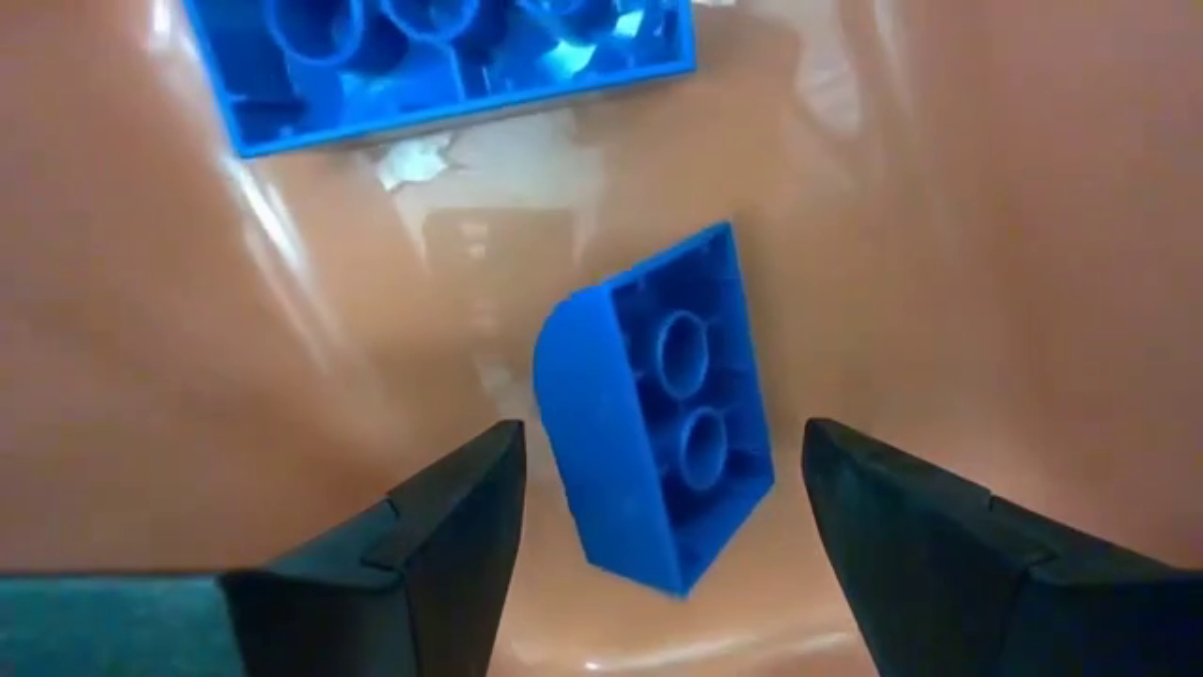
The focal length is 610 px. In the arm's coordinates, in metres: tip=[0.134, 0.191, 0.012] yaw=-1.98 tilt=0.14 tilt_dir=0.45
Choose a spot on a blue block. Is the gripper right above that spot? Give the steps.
Blue block: pixel (645, 356)
Spot straight below the gripper: (663, 449)
Gap right in the image ≈ -0.003 m
Gap up in the image ≈ 0.022 m
Image right, in the arm's axes = (cos(yaw), sin(yaw)) = (cos(-1.98), sin(-1.98)) = (-0.398, -0.917)
Image up, in the arm's axes = (-sin(yaw), cos(yaw)) = (0.917, -0.398)
Move = gap right * image right + gap up * image up = -0.003 * (-0.398, -0.917) + 0.022 * (0.917, -0.398) = (0.021, -0.006) m
Goal = tip + move = (0.134, 0.191) + (0.021, -0.006) = (0.155, 0.185) m
Length of the move = sqrt(0.021^2 + (-0.006)^2) = 0.022 m
Lined up (within 0.02 m)? 0.022 >= 0.02, so no
